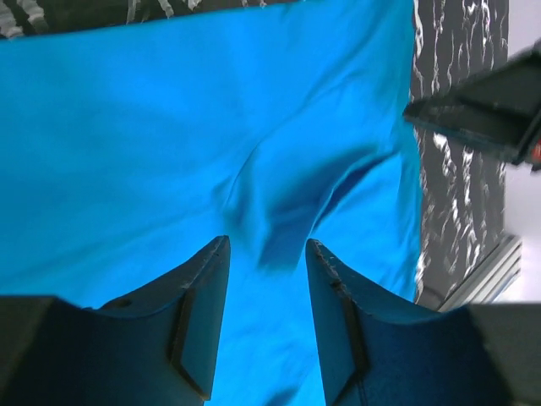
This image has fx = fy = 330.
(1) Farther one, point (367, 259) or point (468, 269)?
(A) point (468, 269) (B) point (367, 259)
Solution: (A) point (468, 269)
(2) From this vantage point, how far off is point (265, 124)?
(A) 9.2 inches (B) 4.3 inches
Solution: (A) 9.2 inches
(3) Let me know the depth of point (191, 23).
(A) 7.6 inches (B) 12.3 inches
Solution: (A) 7.6 inches
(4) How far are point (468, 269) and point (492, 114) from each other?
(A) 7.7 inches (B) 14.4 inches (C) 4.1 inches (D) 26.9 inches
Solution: (B) 14.4 inches
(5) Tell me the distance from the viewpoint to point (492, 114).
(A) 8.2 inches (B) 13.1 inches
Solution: (A) 8.2 inches
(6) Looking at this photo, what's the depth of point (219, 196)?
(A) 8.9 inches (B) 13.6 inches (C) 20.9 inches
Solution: (A) 8.9 inches
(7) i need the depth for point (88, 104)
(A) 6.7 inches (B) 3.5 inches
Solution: (A) 6.7 inches
